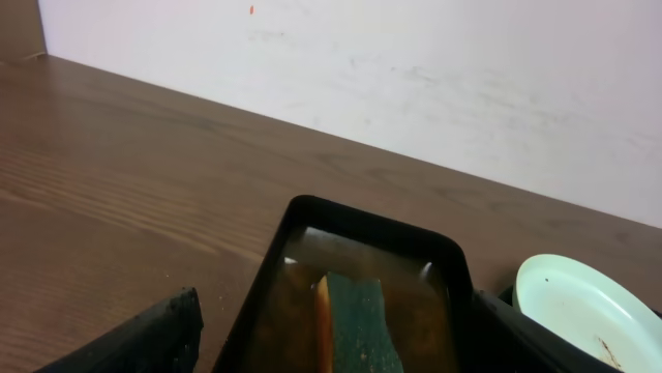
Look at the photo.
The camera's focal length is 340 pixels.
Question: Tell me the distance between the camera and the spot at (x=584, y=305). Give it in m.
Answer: Estimated at 0.36 m.

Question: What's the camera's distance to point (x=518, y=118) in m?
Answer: The camera is 0.56 m from point (x=518, y=118).

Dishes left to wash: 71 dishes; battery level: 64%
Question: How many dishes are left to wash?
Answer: There are 71 dishes left to wash.

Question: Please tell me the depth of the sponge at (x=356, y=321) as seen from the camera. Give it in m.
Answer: Close to 0.26 m.

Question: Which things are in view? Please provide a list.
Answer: Sponge, black tray, pale plate, wooden surface, white wall, gripper fingers

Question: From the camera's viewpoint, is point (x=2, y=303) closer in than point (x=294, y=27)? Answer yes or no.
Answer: yes

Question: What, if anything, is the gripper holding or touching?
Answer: The gripper does not appear to be holding anything.

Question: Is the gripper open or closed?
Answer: Open

